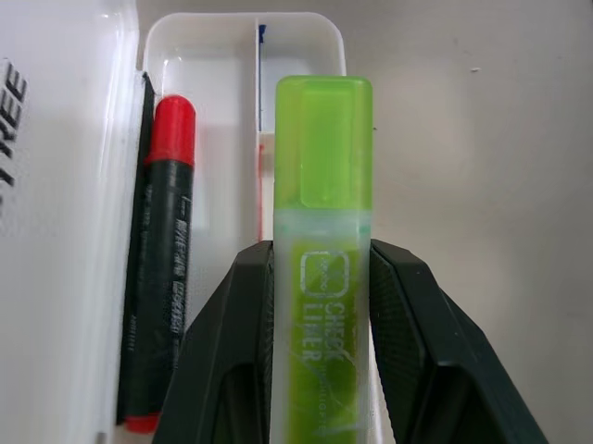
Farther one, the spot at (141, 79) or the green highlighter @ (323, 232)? The spot at (141, 79)
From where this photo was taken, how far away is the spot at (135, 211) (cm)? 13.0 cm
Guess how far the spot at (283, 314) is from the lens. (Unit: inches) 3.3 in
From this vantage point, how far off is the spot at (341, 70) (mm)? 158 mm
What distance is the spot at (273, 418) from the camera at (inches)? 3.2 in
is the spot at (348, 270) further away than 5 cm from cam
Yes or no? Yes
